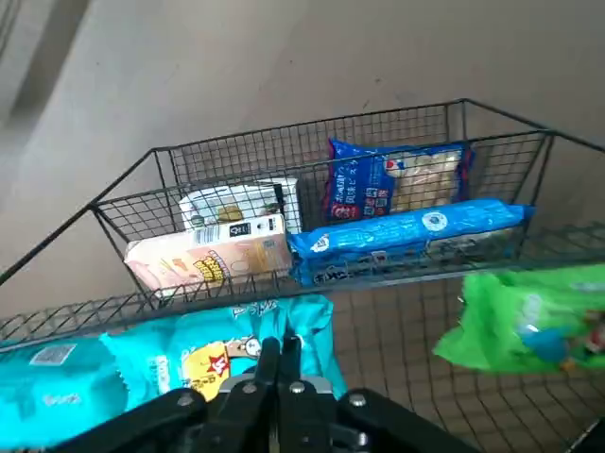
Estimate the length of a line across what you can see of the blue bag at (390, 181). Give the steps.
Real size ≈ 18.2 cm
Edges: (329, 179), (466, 184)
Size in the image = √((466 - 329)² + (184 - 179)²) = 137 px
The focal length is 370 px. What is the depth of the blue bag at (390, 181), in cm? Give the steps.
Distance from the camera = focal length × real size / size in the image = 370 × 18.2 / 137 = 49.2 cm
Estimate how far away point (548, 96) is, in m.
0.502
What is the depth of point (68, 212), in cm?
55.2
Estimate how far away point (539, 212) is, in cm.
54.2
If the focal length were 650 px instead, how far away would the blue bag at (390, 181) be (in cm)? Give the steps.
Distance from the camera = focal length × real size / size in the image = 650 × 18.2 / 137 = 86.4 cm
